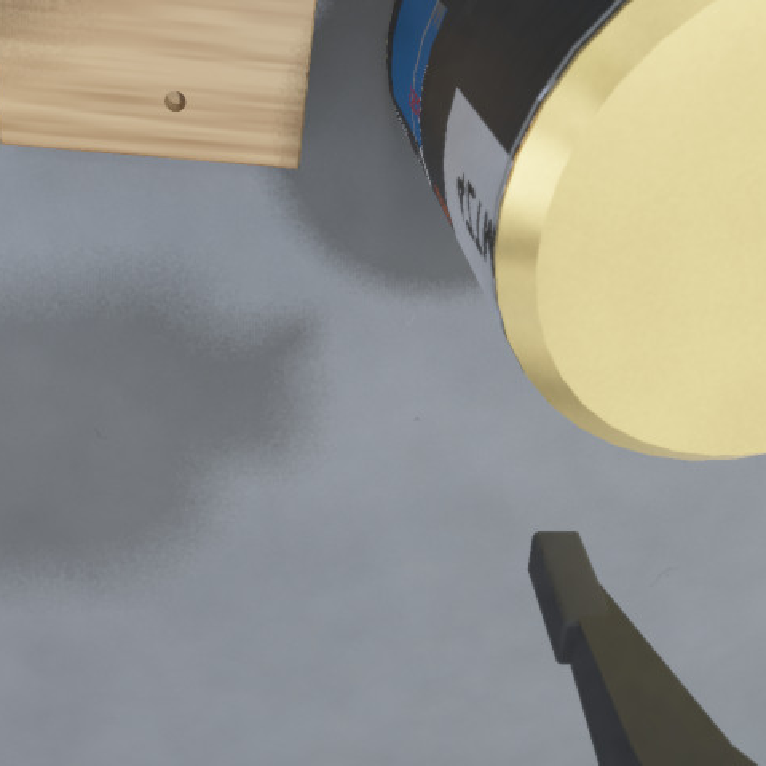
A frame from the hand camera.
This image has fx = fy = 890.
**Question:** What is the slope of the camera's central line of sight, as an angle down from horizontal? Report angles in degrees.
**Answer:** 56

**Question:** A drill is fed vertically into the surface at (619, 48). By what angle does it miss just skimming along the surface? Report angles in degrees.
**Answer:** 45

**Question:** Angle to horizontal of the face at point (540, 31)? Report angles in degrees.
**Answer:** 90

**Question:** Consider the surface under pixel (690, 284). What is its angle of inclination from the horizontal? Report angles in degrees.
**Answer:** 0

